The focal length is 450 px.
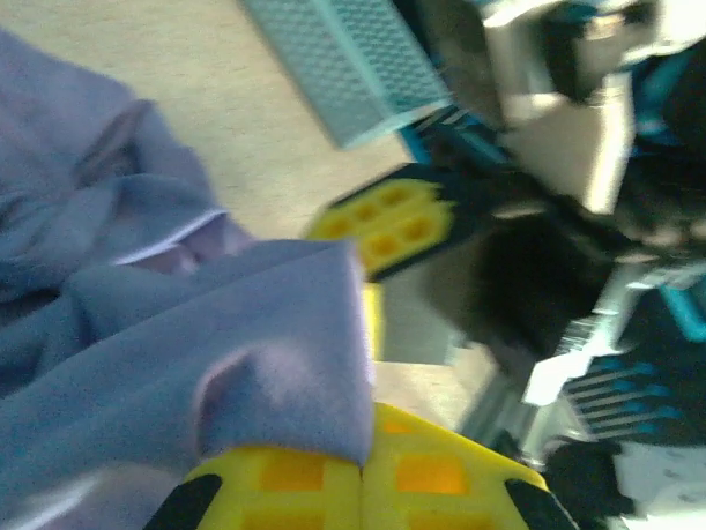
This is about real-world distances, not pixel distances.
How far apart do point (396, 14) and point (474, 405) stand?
587 mm

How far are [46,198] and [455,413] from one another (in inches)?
17.04

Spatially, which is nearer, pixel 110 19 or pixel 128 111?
pixel 128 111

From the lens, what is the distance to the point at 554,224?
0.144 metres

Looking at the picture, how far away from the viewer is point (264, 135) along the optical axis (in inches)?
18.38

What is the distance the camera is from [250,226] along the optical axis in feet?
1.322

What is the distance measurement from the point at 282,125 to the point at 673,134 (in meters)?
0.401

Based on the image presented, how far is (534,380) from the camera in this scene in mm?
154

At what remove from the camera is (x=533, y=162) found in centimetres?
15.8

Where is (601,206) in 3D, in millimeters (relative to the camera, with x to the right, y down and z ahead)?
(80, -19, 143)

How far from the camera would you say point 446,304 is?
0.147 meters

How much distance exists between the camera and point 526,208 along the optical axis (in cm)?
14.4

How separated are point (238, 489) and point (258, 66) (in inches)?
20.52

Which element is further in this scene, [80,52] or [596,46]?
[80,52]

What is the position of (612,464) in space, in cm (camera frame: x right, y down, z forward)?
(22.5, 17.3, 38.4)

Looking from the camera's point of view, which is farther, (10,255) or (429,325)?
(10,255)

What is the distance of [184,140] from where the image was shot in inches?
15.38

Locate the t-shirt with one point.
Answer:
[160,333]
